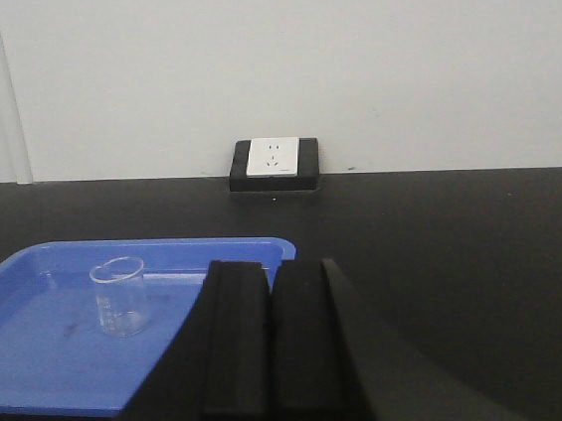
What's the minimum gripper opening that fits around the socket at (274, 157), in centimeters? about 8.4 centimeters
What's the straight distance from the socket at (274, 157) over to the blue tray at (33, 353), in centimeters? about 48.8 centimeters
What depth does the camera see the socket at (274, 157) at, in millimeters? about 834 millimeters
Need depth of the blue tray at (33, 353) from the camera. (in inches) about 17.1 inches
